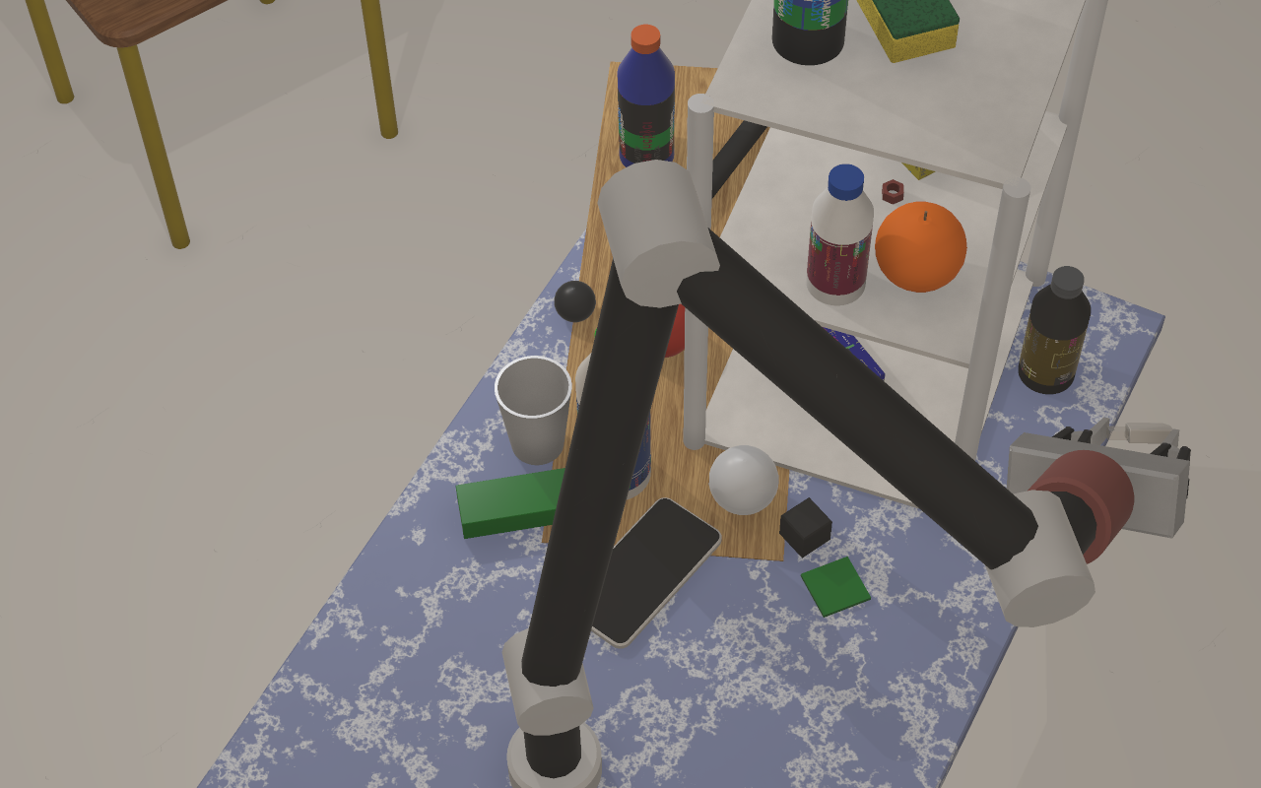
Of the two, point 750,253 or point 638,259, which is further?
point 750,253

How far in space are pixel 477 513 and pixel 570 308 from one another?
0.257m

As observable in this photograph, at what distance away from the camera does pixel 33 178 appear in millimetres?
3464

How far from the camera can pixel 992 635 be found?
203.7cm

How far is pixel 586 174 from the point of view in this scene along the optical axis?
11.334 ft

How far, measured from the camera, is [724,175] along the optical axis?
2.345m

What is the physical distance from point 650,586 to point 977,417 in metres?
0.347

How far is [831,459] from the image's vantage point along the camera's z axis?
2145 millimetres

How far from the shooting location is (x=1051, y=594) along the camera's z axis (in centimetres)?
145.4

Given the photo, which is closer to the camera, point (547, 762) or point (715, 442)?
point (547, 762)

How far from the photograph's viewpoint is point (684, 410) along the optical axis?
2121 mm

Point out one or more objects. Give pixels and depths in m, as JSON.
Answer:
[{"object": "bottle", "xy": [645, 100], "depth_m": 2.281}, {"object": "block", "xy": [508, 502], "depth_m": 2.096}]

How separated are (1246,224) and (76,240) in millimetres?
1800

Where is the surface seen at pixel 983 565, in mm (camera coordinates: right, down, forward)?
(334, 163, 2081)

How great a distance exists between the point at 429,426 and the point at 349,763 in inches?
48.80

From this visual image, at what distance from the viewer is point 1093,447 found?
161.6cm

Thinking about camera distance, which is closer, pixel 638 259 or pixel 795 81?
pixel 638 259

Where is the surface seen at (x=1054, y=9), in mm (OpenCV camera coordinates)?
(354, -321, 1837)
